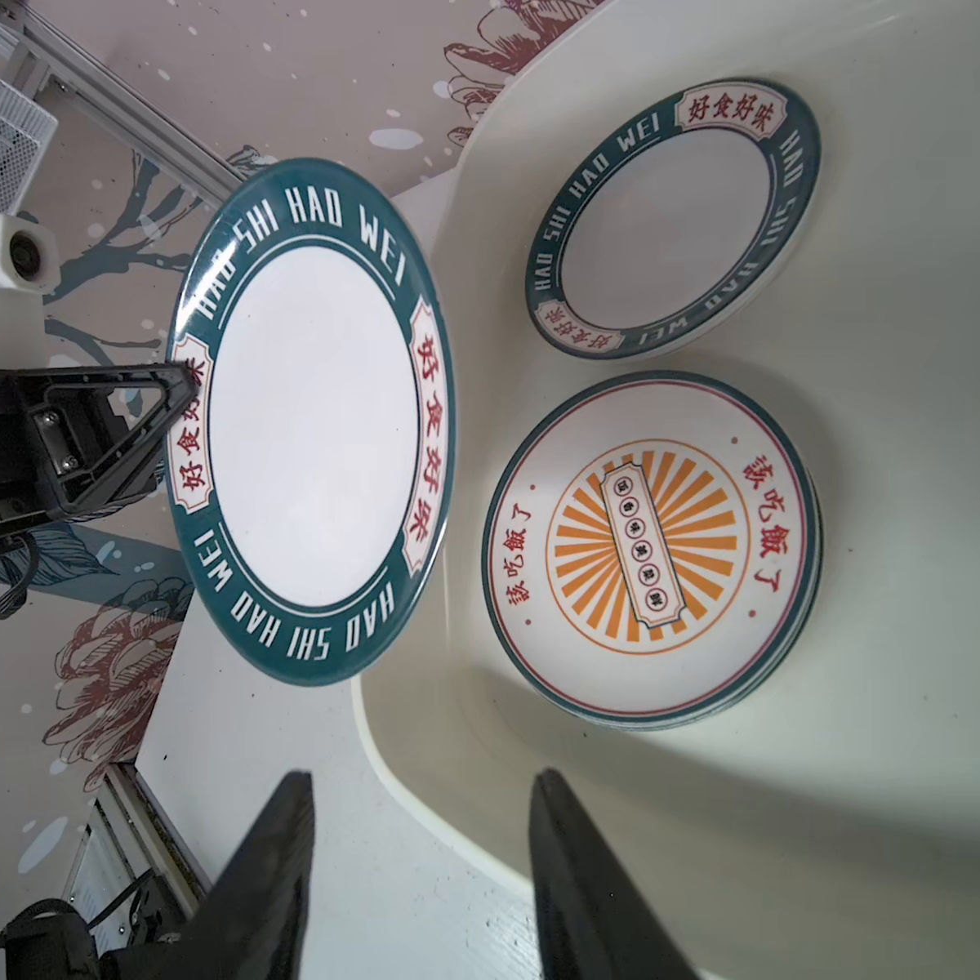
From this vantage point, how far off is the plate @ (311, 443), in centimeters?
21.7 cm.

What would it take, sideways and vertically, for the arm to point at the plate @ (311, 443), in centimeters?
Left: 4.0 cm, then up: 0.2 cm.

